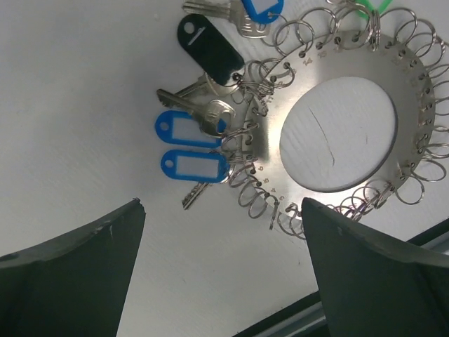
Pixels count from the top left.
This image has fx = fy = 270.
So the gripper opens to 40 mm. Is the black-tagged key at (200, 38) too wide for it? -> No
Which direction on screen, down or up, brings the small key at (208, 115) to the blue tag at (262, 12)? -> up
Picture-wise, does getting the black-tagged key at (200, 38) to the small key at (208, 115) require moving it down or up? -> down
